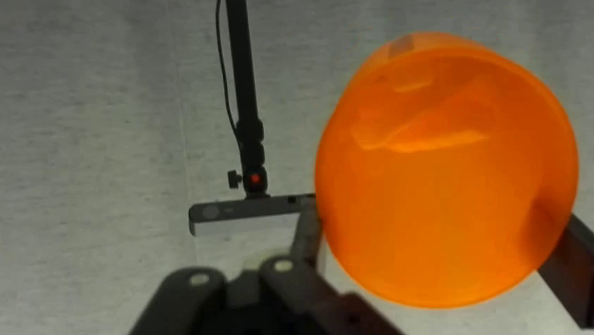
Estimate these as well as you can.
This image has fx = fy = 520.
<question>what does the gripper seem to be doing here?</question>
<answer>Holding an orange cup</answer>
<question>Please tell me the depth of the surface at x=457, y=17 as seen from the camera. Give it in inches. Answer in a sentence.</question>
<answer>Seen from the camera, the surface at x=457, y=17 lies at a depth of 41.4 inches.</answer>
<question>Ranking the surface at x=59, y=189 and the orange cup at x=447, y=216 by distance from the camera, which comes out farther? Answer in a sentence.</question>
<answer>Looking at the surface at x=59, y=189 and the orange cup at x=447, y=216, the one further back is the surface at x=59, y=189.</answer>
<question>Tell me the distance from the camera to the surface at x=132, y=267. Give it in inches. Answer in a sentence.</question>
<answer>From where the picture was taken, the surface at x=132, y=267 is about 41.7 inches away.</answer>
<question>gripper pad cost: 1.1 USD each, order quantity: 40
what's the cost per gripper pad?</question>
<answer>1.1 USD</answer>
<question>distance between the surface at x=177, y=137 and the orange cup at x=447, y=216 in inches? Answer in a sentence.</question>
<answer>The surface at x=177, y=137 and the orange cup at x=447, y=216 are 36.7 inches apart.</answer>
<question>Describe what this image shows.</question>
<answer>A translucent orange cup-like object is held up close to the camera by a dark gripper, with a grey floor and a black stand or pole with a cable behind it.</answer>
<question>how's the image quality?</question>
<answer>Soft and slightly blurry, gripper out of focus</answer>
